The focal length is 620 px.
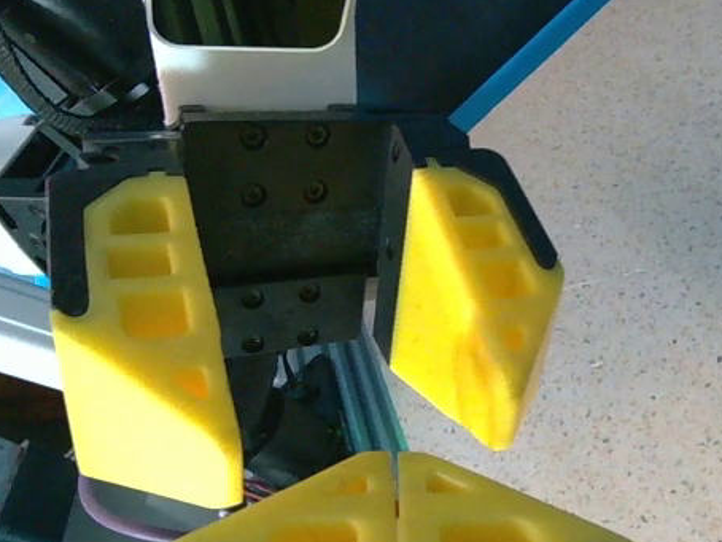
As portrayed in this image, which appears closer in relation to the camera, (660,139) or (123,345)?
(123,345)

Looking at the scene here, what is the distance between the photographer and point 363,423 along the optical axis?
492mm

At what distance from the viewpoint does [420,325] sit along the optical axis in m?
0.147

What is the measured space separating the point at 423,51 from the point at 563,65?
0.160 metres

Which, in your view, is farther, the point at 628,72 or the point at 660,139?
the point at 628,72

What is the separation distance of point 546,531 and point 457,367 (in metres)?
0.061

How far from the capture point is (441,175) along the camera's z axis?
0.471 ft

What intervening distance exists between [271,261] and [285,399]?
321mm

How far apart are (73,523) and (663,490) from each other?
2.236ft

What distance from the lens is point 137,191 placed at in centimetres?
12.4

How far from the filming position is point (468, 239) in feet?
0.438

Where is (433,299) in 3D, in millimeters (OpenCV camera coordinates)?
(16, 6, 138)

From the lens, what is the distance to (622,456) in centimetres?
32.9

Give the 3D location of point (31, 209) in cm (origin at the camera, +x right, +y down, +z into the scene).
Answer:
(-13.2, -2.5, 25.2)

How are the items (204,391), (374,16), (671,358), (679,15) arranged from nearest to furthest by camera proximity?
(204,391)
(671,358)
(679,15)
(374,16)

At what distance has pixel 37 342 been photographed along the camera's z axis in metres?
0.374

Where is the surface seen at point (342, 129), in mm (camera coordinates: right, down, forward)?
(-4, -35, 154)

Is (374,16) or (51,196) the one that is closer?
(51,196)

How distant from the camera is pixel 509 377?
111 mm

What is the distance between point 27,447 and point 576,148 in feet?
2.330

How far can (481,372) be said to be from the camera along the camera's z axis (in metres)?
0.119

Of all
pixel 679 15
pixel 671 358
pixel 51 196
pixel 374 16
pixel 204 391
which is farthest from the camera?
pixel 374 16

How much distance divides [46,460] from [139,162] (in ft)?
2.526
